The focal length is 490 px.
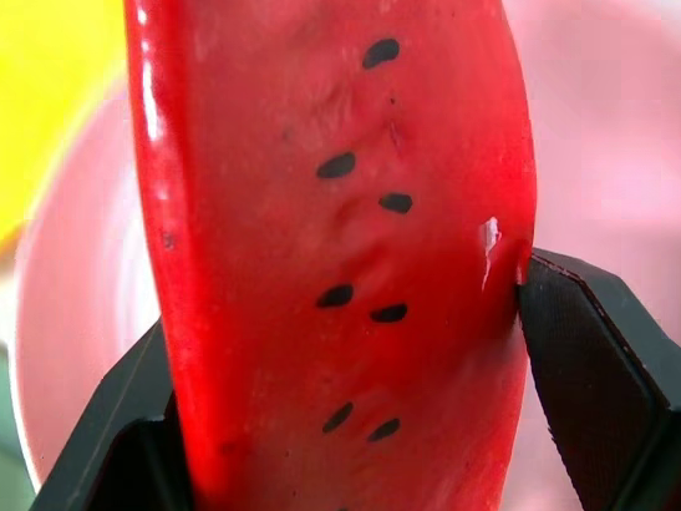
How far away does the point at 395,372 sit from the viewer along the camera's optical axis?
72 millimetres

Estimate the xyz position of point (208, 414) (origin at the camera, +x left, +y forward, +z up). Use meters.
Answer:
(0.015, 0.057, -0.018)

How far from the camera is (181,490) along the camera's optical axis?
0.207 feet

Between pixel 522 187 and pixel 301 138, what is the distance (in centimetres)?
4.5

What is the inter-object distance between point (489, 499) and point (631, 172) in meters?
0.08

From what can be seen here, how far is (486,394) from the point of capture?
89 millimetres

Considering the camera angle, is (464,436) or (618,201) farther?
(618,201)

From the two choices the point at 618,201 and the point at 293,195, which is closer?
the point at 293,195

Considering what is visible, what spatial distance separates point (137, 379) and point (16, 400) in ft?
0.32

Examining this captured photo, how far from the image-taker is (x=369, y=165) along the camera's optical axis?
0.07 metres

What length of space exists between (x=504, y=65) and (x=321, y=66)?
0.123 ft

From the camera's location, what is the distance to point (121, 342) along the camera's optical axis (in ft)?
0.49

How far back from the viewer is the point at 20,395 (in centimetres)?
13.5

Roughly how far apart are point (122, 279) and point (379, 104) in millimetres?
118

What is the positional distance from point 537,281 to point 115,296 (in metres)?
0.12

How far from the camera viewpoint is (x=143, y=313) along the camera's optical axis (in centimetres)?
15.0

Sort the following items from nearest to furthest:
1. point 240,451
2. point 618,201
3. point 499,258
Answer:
point 240,451 < point 499,258 < point 618,201

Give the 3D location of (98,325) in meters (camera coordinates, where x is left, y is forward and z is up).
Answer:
(0.075, 0.152, -0.022)

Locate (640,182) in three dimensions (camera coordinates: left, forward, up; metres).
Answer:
(-0.073, 0.119, 0.018)

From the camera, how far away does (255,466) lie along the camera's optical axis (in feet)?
0.20

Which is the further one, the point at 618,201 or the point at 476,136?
the point at 618,201

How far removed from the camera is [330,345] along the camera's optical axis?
0.06m

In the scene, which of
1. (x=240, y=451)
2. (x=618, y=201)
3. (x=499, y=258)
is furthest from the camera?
(x=618, y=201)
